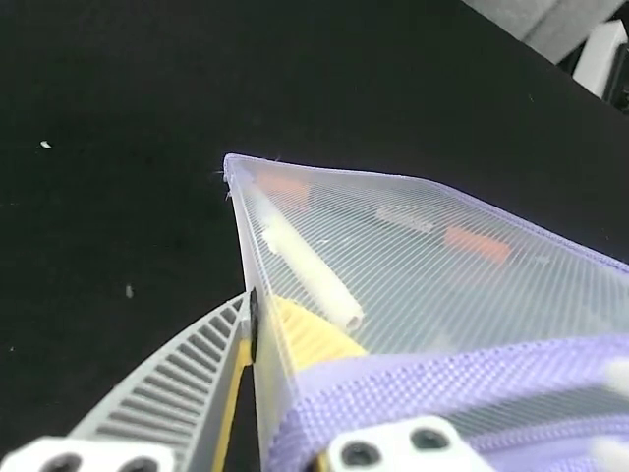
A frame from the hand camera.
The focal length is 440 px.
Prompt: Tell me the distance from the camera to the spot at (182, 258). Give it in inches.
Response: 11.4

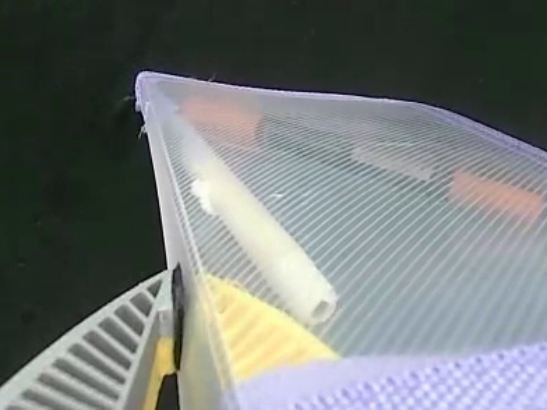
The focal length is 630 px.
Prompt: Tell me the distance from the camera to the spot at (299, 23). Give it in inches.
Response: 10.7

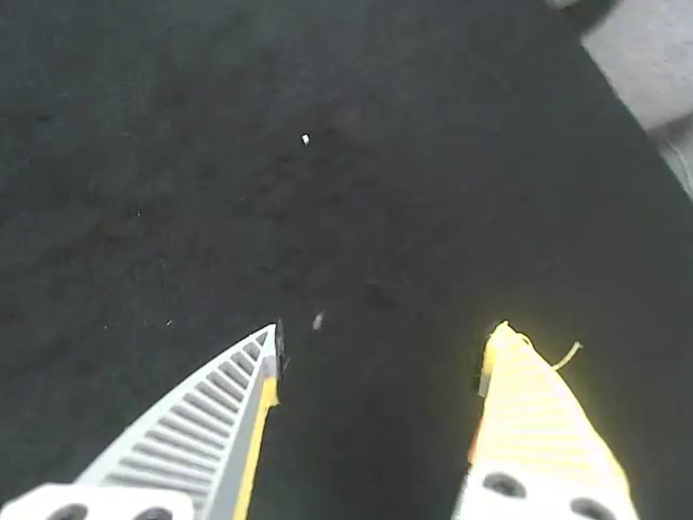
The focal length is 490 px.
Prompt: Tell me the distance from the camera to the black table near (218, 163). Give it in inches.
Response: 9.8

